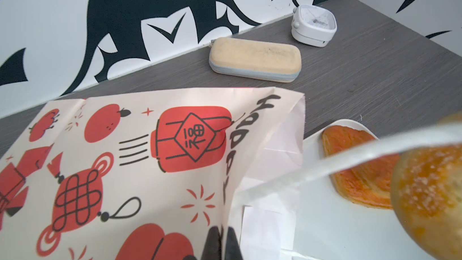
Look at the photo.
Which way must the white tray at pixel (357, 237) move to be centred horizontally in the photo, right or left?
left
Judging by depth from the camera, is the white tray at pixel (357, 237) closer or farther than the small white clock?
closer
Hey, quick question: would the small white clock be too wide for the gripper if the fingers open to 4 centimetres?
yep
